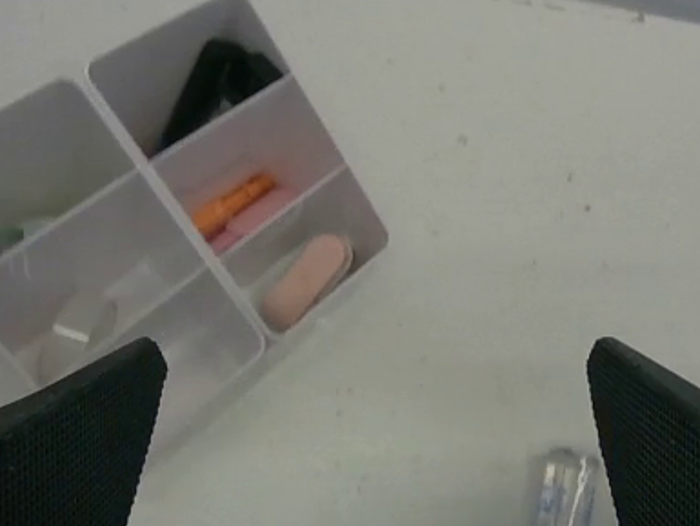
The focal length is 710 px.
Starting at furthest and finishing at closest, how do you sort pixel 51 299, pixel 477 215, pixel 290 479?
pixel 477 215 → pixel 290 479 → pixel 51 299

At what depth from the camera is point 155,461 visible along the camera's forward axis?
396 mm

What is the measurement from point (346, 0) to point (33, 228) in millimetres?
315

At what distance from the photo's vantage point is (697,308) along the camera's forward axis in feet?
1.697

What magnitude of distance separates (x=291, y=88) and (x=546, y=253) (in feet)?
0.752

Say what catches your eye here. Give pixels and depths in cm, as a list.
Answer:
- stubby peach highlighter (304, 279): 40.1 cm
- orange highlighter (235, 201): 43.9 cm
- white translucent square plastic tray (13, 171): 33.5 cm

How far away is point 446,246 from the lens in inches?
19.27

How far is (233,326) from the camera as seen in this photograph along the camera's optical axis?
1.223 ft

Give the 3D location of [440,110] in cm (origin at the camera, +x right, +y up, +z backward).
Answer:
(6.9, 11.5, -53.4)

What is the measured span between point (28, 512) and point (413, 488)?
1.139 ft

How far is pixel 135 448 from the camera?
5.51 inches

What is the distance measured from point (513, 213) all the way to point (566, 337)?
0.097 m

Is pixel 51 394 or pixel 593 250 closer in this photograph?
pixel 51 394

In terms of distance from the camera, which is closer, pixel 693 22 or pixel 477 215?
pixel 477 215

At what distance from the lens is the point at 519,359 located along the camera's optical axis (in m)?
0.469

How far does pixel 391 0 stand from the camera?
56.3 centimetres

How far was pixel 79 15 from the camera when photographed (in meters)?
0.495

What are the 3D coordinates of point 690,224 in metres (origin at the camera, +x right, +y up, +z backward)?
(0.272, 0.031, -0.546)
